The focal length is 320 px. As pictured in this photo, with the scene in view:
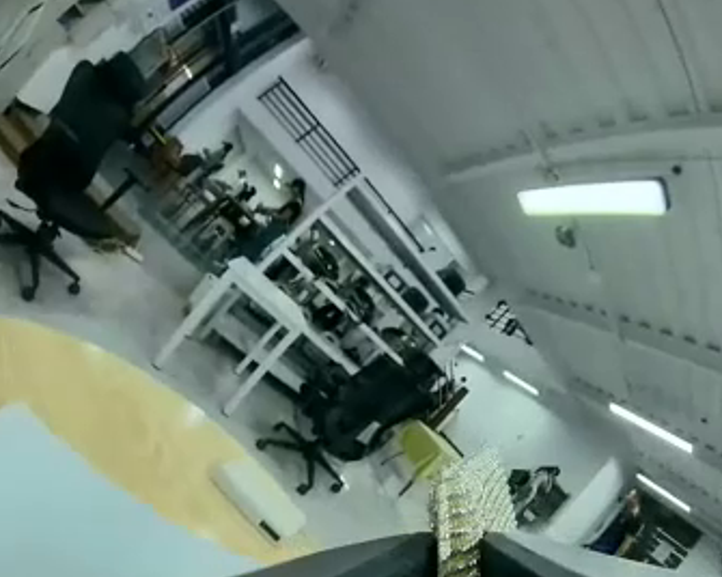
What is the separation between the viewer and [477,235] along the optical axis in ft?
12.71

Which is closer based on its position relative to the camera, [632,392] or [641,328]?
[641,328]

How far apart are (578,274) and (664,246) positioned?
1.15 metres

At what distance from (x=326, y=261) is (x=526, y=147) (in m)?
1.91

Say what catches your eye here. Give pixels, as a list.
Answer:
- cloth (468, 500)

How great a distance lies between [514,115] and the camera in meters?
2.23

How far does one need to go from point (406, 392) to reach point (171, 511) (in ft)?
5.37

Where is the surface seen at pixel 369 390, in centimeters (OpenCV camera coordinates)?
(3.4, 58.7, 185.8)

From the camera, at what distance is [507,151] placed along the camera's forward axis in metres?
2.58

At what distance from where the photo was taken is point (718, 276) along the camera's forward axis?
4.516 ft

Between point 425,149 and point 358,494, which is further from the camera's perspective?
point 425,149

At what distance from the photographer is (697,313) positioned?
5.525 ft

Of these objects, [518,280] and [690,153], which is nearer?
[690,153]

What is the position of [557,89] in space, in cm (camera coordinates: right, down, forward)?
(111.5, -133.8, 175.4)

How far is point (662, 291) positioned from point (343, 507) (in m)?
3.08

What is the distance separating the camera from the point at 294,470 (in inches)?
83.12

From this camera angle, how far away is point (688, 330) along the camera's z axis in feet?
6.04

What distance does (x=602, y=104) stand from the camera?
1.54m
